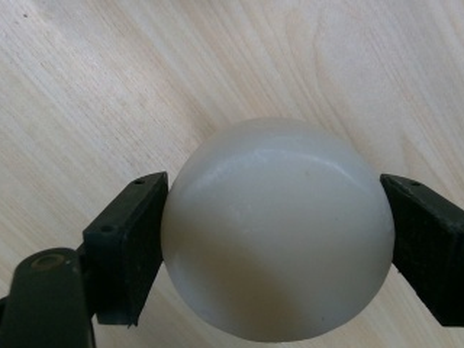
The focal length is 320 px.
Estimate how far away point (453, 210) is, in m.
0.074
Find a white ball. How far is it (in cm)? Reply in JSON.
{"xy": [277, 226], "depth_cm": 7.4}
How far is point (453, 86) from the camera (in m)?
0.147
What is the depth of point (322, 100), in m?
0.147
